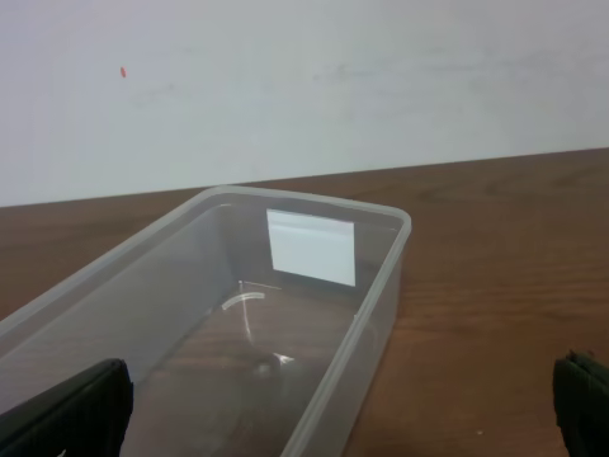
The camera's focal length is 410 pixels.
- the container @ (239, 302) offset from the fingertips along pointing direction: 9.3 in
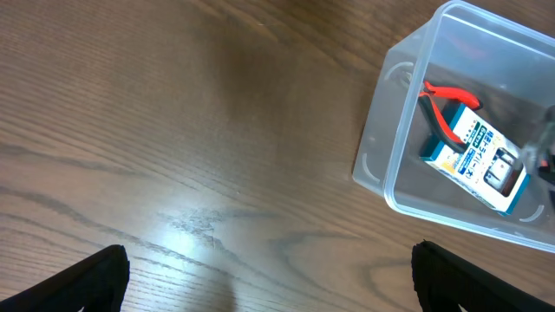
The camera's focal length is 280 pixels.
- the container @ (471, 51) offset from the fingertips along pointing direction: 9.6 in
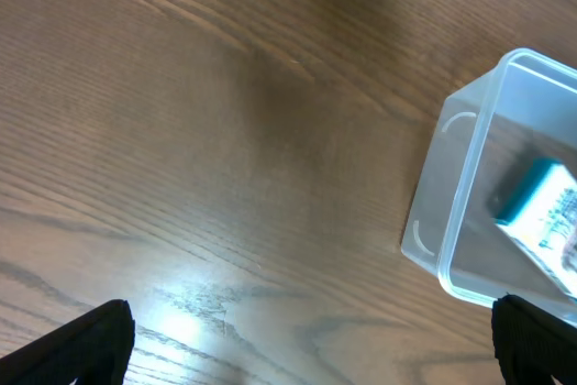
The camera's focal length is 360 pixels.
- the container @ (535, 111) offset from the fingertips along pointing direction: 10.5 in
